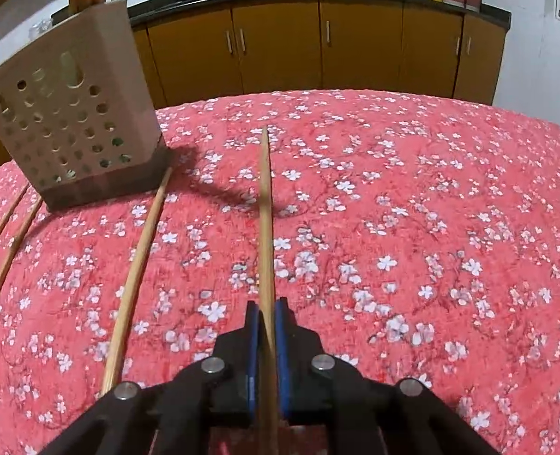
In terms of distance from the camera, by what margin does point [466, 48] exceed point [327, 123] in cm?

by 82.4 cm

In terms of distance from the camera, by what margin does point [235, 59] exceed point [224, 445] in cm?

by 102.5 cm

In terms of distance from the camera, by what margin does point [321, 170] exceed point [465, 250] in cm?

by 5.7 cm

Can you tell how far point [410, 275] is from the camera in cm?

Roughly 13.8 cm from the viewpoint.

